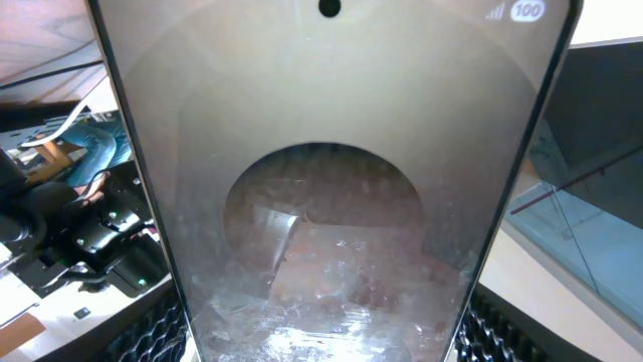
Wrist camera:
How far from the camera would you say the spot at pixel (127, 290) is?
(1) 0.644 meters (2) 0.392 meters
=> (2) 0.392 meters
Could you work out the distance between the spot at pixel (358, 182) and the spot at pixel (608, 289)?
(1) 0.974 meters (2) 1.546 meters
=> (2) 1.546 meters
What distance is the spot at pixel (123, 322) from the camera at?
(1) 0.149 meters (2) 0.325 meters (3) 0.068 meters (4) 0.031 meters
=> (3) 0.068 meters
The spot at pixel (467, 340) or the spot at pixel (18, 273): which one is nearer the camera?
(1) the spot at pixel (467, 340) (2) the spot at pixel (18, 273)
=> (1) the spot at pixel (467, 340)
